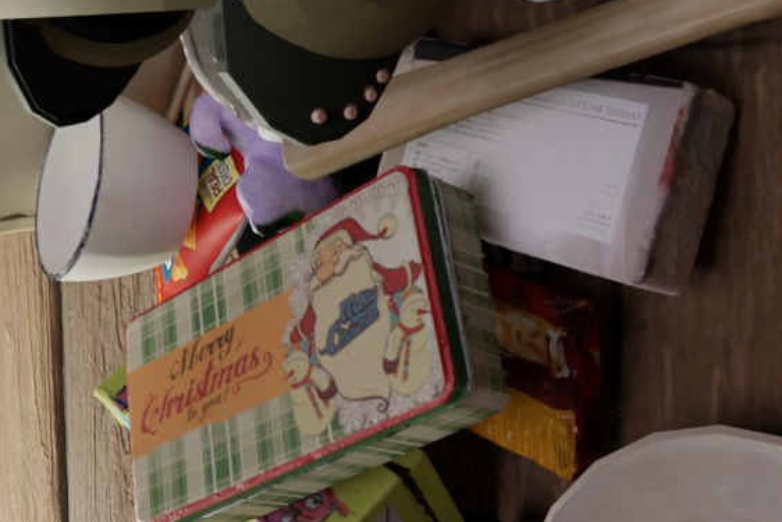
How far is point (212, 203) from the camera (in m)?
0.788
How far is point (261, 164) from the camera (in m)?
0.702
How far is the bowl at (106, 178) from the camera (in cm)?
76.6
